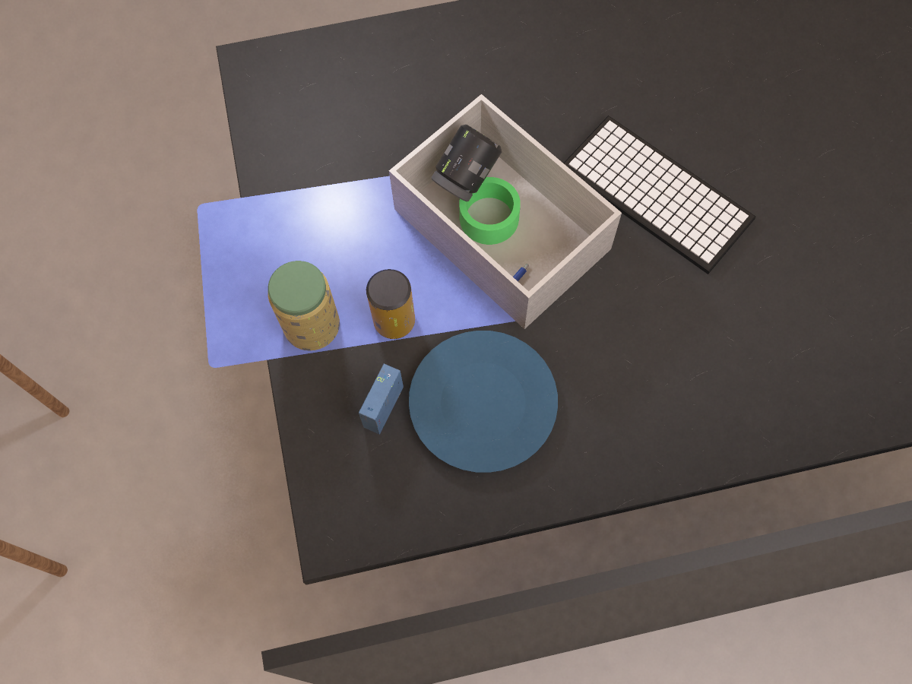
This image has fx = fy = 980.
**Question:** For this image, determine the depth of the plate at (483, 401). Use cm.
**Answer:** Roughly 148 centimetres

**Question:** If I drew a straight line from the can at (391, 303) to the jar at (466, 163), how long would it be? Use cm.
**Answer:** Roughly 25 centimetres

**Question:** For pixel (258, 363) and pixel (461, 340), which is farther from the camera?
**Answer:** Pixel (258, 363)

